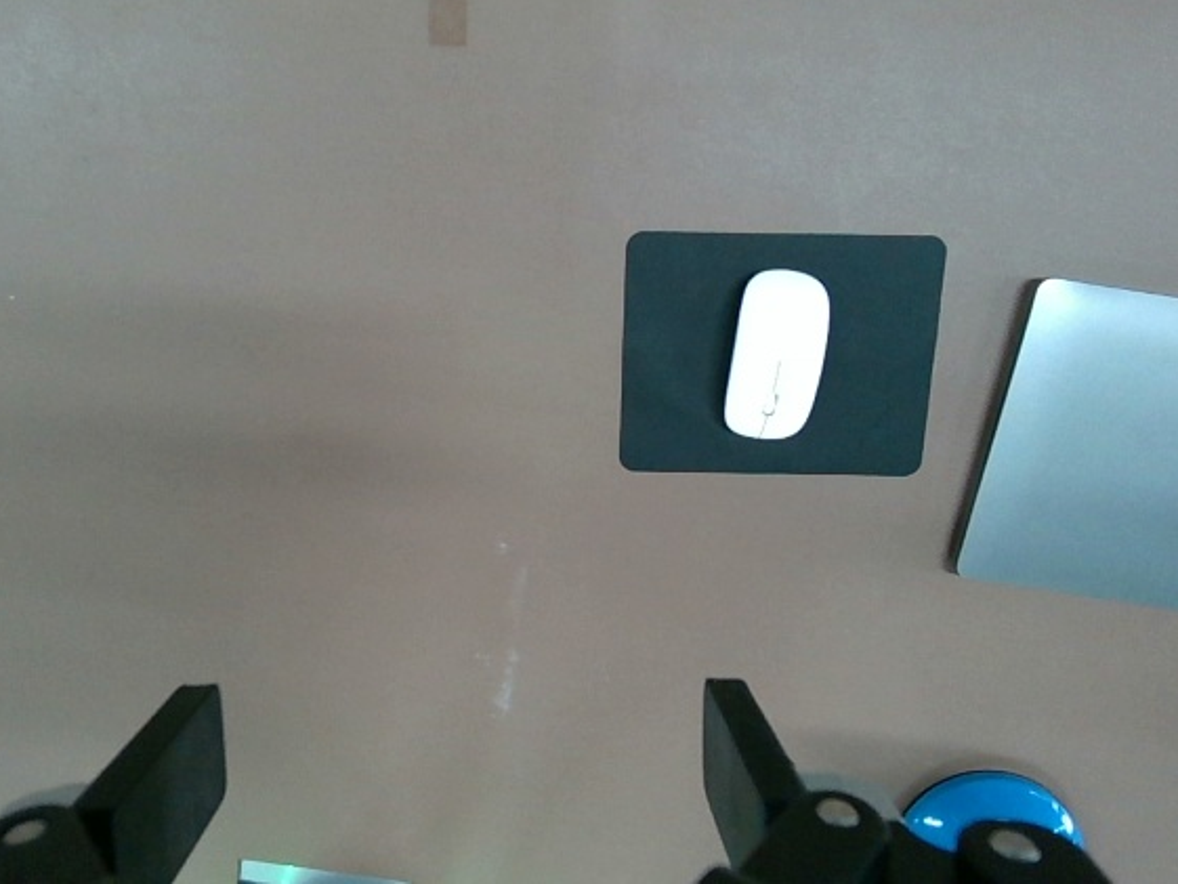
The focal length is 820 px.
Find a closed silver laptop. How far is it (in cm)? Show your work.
Pixel: (1090, 444)
Edges: (1068, 594), (1115, 288)
Apparent size = √((1115 - 1068)² + (594 - 288)²) = 310 px
True size ≈ 21.7 cm
Distance from the camera = focal length · true size / apparent size = 820 · 21.7 / 310 = 57.4 cm
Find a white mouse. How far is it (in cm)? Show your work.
Pixel: (775, 355)
Edges: (764, 440), (791, 272)
Apparent size = √((791 - 764)² + (440 - 272)²) = 170 px
True size ≈ 11.3 cm
Distance from the camera = focal length · true size / apparent size = 820 · 11.3 / 170 = 54.5 cm
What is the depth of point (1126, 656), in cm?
58.9
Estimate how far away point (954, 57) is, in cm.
50.3
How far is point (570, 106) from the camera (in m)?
0.517
